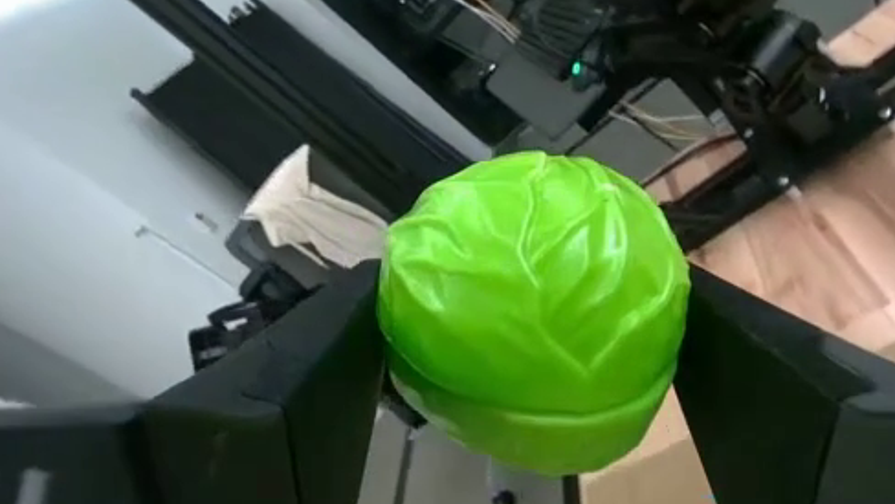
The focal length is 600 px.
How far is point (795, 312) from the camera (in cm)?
51.5
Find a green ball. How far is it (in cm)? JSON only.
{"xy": [538, 272], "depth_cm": 7.9}
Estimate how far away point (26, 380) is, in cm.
304.2
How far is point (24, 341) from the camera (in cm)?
313.0
